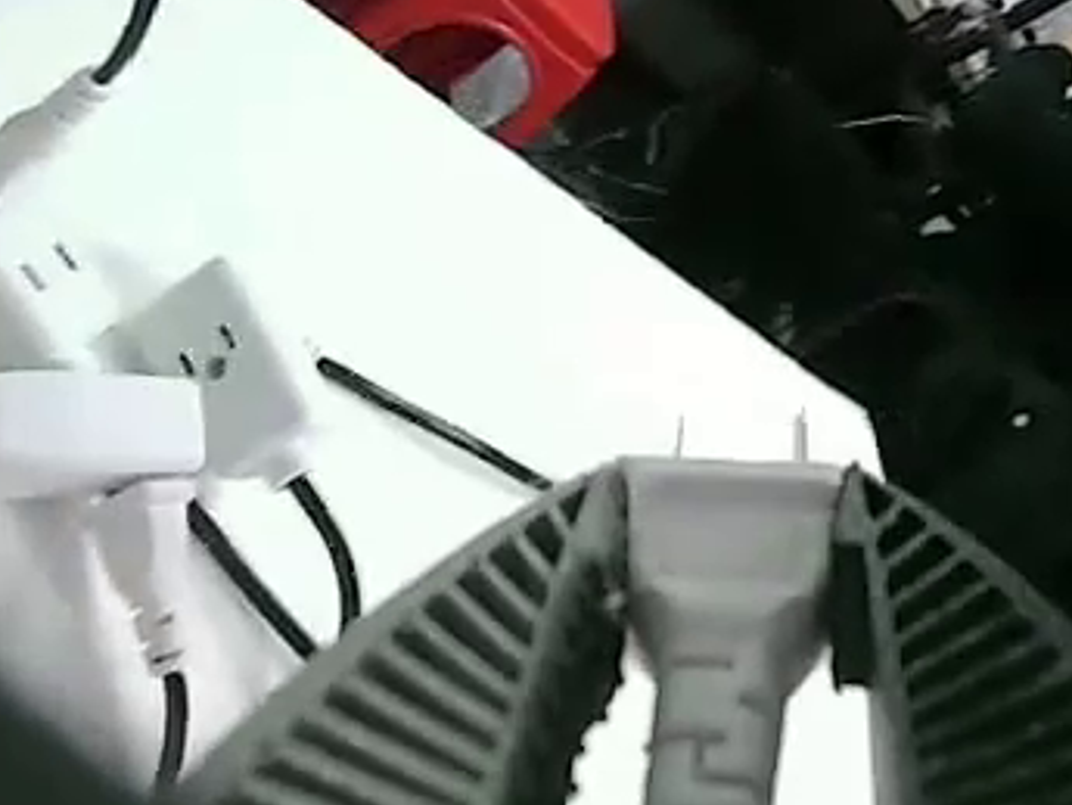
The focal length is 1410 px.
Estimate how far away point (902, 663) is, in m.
0.103
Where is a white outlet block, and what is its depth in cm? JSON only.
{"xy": [203, 331], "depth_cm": 31.4}
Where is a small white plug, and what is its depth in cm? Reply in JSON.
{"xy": [38, 433], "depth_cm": 27.6}
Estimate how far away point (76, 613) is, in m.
0.278
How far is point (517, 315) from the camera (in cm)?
46.1
